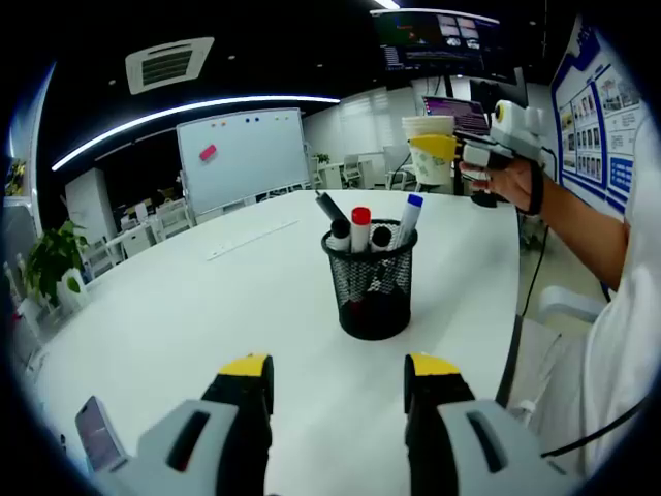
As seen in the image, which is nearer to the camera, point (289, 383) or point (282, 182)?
point (289, 383)

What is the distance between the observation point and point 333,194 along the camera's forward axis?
1011mm

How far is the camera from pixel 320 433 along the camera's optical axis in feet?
0.397

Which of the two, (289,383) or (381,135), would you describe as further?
(381,135)

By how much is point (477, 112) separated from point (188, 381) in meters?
1.260

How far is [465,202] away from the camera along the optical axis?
0.627m

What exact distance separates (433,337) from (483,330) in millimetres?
58

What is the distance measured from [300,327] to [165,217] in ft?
11.283

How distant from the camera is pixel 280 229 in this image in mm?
614

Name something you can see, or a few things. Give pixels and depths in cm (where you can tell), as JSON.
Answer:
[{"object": "paper cups", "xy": [435, 173]}, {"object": "phone", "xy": [95, 432]}, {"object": "white table", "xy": [186, 310], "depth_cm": 29.0}]

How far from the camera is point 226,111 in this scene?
377.4 cm

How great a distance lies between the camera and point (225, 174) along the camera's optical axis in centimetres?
116.6

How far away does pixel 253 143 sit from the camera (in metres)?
1.230

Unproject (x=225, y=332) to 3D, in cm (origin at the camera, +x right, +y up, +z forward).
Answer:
(-14.6, -10.3, 23.9)

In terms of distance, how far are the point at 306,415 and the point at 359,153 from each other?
5.766 m

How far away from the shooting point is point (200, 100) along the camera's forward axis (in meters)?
2.654

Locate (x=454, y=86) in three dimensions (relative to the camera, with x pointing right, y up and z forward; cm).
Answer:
(226.6, 323.3, 286.5)

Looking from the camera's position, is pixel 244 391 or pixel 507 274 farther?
pixel 507 274
